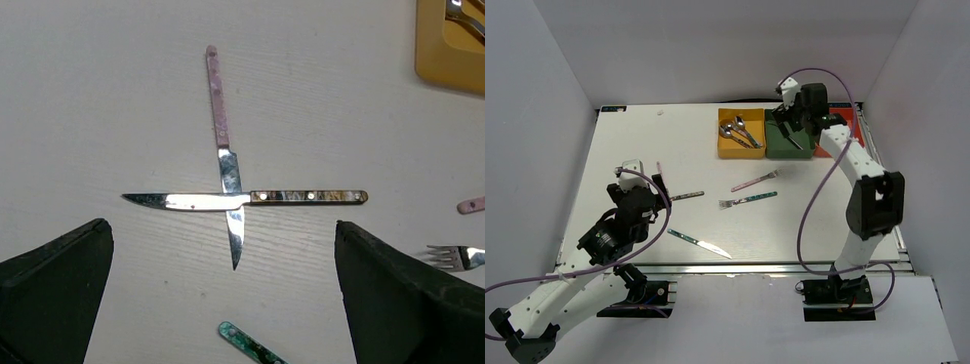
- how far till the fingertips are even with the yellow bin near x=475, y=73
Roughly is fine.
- Estimated 28cm.
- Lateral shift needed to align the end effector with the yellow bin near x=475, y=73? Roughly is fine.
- My estimate is 26cm to the right.
